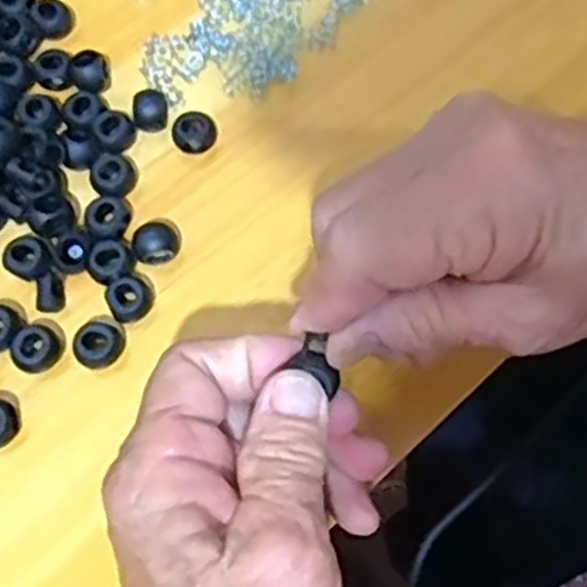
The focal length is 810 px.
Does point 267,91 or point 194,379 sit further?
point 267,91

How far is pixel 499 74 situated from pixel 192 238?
156 mm

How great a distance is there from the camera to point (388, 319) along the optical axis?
242 mm

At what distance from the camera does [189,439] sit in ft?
0.780

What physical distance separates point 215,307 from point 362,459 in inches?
3.50

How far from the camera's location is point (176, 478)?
0.750 ft

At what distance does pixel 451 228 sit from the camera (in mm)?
206

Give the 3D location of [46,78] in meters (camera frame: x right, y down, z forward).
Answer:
(-0.105, -0.091, 0.345)

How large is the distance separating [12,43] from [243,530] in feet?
0.776

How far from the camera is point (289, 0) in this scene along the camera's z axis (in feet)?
1.196

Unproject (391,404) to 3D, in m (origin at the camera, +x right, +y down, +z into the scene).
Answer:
(0.037, 0.042, 0.305)

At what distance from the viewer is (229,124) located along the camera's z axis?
0.348m

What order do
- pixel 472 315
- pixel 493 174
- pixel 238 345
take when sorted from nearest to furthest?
pixel 493 174
pixel 472 315
pixel 238 345

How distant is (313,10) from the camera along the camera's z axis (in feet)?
1.191

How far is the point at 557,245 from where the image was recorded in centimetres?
20.8

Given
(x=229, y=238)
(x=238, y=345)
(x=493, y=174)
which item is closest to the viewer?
(x=493, y=174)

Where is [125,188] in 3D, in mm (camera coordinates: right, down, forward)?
(-68, -43, 330)

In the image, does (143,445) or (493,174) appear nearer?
(493,174)

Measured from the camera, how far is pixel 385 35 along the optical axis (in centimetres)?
36.2

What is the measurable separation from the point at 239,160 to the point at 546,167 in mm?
168

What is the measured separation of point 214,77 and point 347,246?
0.164m

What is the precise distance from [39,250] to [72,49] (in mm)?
100
